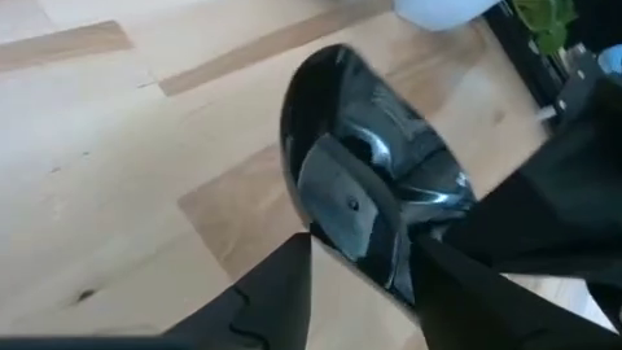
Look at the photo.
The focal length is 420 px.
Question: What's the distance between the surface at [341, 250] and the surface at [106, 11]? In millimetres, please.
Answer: The real-world distance between the surface at [341, 250] and the surface at [106, 11] is approximately 167 mm.

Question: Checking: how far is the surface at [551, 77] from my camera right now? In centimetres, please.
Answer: From the lens, the surface at [551, 77] is about 44.8 cm away.

